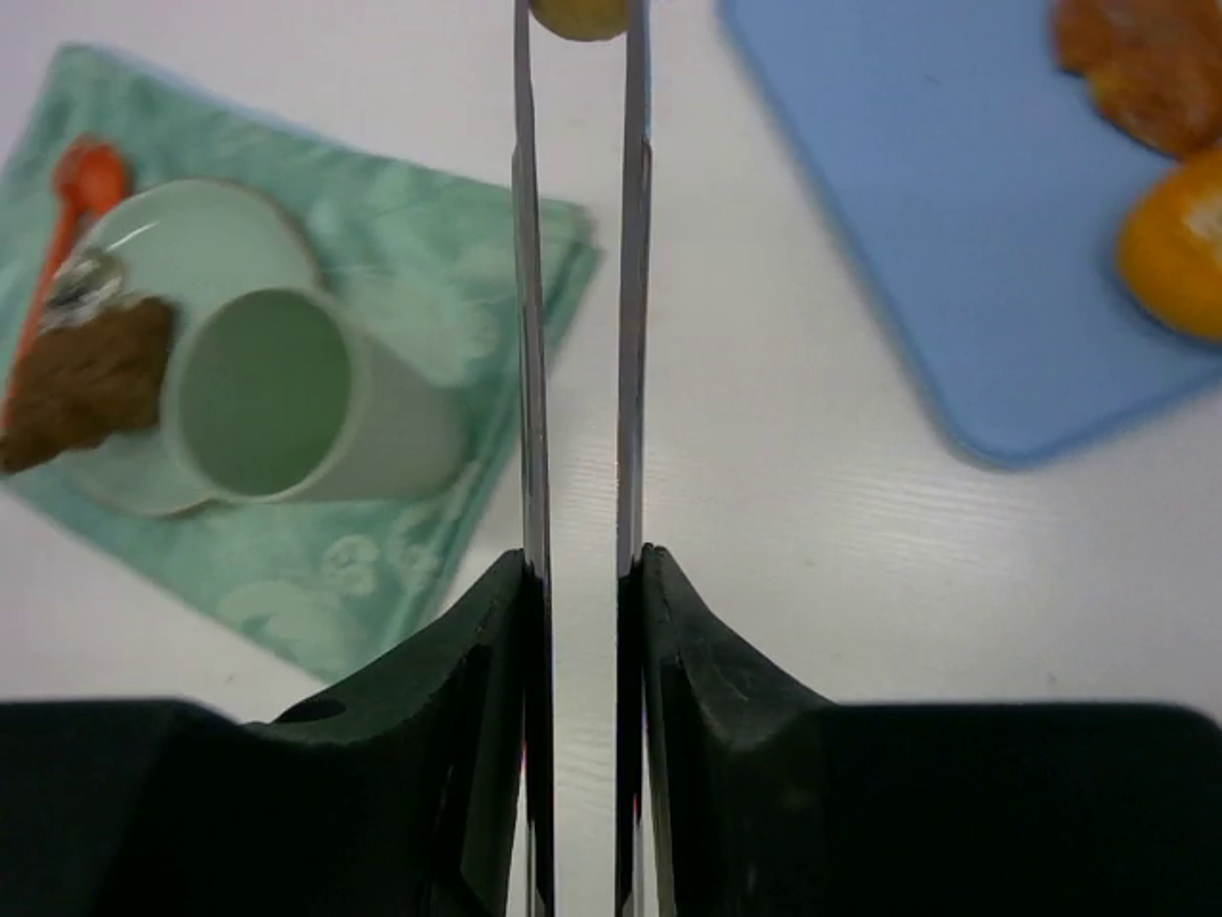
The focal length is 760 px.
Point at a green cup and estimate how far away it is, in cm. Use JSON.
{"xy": [287, 405], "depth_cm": 34.1}
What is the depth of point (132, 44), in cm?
48.9
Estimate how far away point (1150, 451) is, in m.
0.318
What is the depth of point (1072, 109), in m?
0.342
